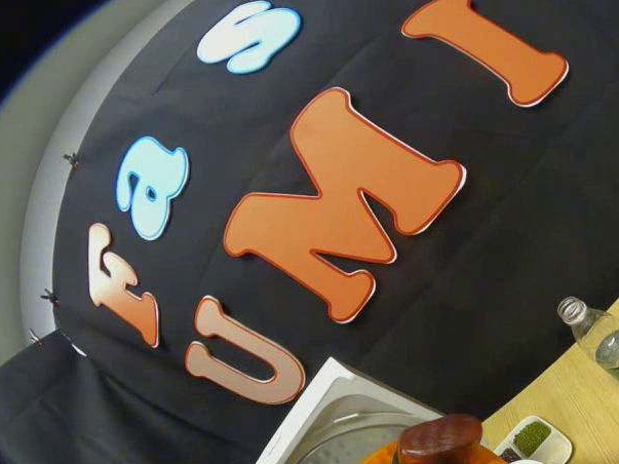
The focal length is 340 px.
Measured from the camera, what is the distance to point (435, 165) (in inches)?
18.62

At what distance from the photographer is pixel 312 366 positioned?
2.074 feet

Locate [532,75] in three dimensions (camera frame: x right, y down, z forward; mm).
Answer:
(322, -325, 394)

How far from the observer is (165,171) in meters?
0.64

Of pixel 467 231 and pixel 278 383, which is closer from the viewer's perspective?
pixel 467 231

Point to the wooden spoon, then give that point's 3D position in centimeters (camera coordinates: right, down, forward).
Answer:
[440,440], at (3.9, 7.9, 8.2)

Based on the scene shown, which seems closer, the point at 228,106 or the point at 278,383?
the point at 228,106

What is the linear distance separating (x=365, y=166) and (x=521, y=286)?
0.36 meters

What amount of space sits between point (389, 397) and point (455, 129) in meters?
0.44

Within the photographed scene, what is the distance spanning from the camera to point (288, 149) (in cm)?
54.3

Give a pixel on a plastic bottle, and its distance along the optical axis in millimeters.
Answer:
(612, 349), 221 millimeters

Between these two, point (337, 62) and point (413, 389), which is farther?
point (413, 389)

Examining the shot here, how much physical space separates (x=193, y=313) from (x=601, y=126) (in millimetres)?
912

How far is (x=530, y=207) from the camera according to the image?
1.455ft

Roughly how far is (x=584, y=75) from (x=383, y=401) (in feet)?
2.09

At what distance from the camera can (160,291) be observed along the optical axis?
716 millimetres

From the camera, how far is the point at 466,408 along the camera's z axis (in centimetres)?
55.2

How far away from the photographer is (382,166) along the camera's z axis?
49.8cm

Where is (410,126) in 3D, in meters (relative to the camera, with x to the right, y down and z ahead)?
(0.142, -0.193, 0.476)
